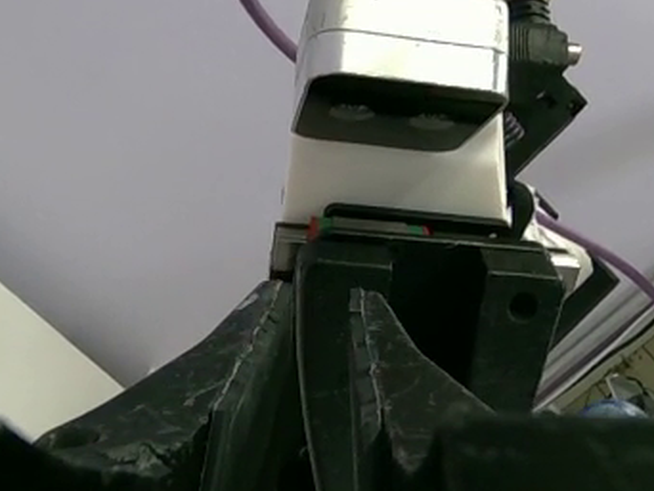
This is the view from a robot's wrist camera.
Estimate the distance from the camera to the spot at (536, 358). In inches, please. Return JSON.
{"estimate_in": 7.1}
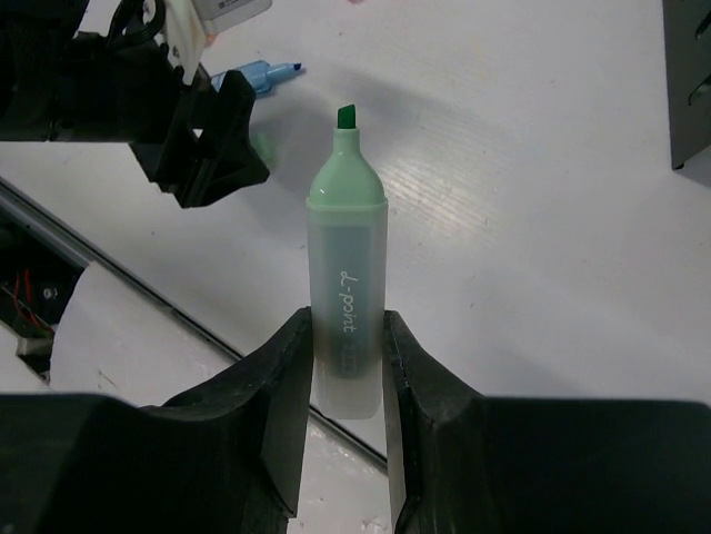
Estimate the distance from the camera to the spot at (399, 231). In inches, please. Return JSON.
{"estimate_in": 13.4}
